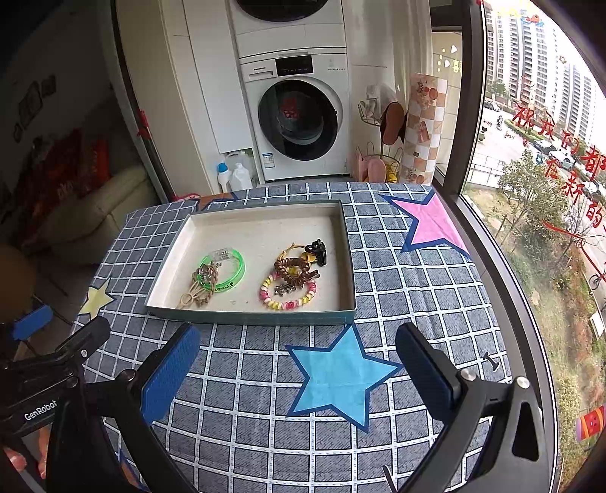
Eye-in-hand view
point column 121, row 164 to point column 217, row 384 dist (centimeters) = 161.1
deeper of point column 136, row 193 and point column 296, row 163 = point column 296, row 163
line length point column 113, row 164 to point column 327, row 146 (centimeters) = 141.4
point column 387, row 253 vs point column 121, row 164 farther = point column 121, row 164
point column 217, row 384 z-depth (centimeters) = 24.1
